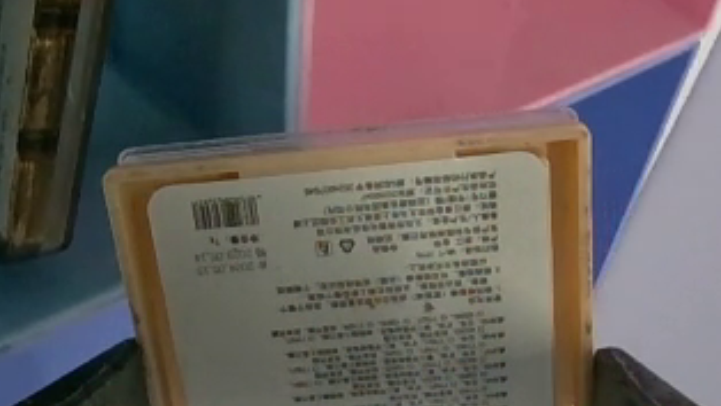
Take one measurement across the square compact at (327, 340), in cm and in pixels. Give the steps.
Actual size: about 6.8 cm
Endpoints: (146, 359), (589, 313)
Size in pixels = sqrt((589 - 146)^2 + (359 - 313)^2) = 445 px
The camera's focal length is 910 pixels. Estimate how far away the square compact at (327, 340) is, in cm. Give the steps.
Depth = focal length * actual size / size in pixels = 910 * 6.8 / 445 = 13.9 cm
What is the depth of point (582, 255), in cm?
13.4
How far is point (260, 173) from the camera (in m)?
0.128
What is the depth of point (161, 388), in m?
0.138
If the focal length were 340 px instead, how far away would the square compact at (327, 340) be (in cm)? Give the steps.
Depth = focal length * actual size / size in pixels = 340 * 6.8 / 445 = 5.2 cm
